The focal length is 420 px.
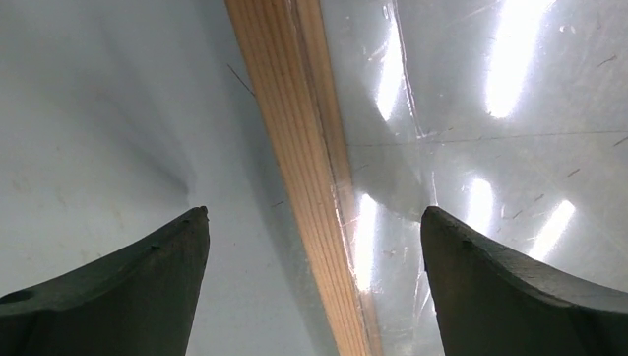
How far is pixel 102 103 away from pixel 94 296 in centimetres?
7.1

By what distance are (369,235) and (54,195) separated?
11.9 cm

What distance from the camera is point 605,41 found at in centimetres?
12.4

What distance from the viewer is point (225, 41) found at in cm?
11.7

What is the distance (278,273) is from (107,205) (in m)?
0.08

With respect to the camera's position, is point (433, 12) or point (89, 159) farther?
point (89, 159)

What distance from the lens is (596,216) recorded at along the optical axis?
17.6 centimetres

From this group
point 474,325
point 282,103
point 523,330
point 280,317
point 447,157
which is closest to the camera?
point 523,330

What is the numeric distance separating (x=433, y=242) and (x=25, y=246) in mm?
155

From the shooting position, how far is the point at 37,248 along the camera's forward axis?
168 millimetres

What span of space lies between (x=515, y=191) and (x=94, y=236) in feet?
0.54

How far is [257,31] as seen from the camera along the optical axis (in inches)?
4.37

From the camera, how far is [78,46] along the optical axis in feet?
0.38

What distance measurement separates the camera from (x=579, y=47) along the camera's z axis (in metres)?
0.12

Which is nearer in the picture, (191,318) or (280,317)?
(191,318)

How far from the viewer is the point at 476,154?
5.90 inches

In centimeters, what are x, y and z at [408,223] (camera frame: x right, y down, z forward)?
(3.8, 1.8, 17.2)

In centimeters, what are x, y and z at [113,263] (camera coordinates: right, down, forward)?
(-4.5, 1.9, 9.6)

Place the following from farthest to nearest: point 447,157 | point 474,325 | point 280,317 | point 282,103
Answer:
point 280,317 > point 447,157 > point 282,103 > point 474,325

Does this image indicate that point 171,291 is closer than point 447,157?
Yes

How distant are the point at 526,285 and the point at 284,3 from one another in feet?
0.28

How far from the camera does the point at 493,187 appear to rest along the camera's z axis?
0.16 metres

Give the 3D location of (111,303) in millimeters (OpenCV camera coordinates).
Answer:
(-38, 24, 81)
